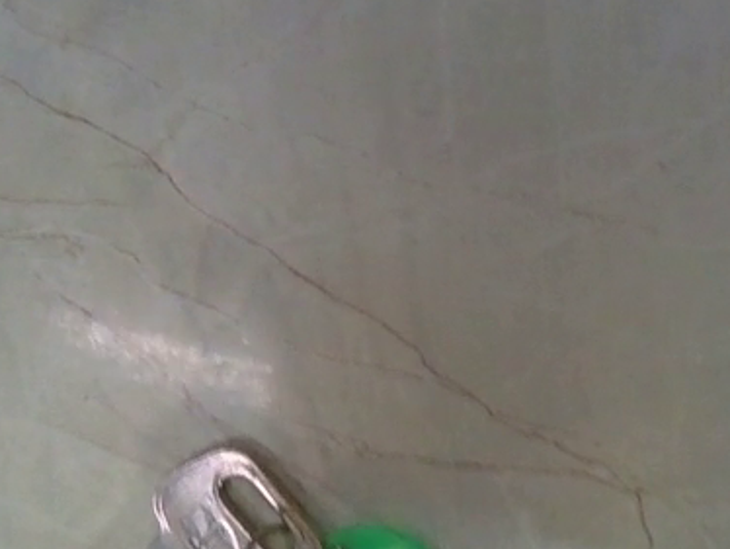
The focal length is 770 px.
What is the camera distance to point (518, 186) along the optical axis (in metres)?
0.093

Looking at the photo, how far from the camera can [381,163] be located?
0.314ft

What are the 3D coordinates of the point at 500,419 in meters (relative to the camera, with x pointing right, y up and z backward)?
(0.018, -0.019, -0.101)

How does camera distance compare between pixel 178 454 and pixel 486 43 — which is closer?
pixel 486 43

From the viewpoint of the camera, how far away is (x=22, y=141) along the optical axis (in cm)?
10.4

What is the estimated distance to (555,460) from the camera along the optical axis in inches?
3.96

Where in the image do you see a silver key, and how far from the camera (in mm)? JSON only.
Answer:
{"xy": [219, 528], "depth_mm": 111}

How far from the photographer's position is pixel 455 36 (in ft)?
0.298

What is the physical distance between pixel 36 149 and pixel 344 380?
5.1 centimetres

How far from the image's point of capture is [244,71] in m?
0.096

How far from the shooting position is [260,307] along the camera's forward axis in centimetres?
10.3

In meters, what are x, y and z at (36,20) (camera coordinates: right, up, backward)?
(-0.041, 0.031, -0.100)

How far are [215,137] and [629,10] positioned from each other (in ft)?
0.168

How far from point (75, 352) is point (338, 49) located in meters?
0.056

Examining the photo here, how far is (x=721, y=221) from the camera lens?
90 mm
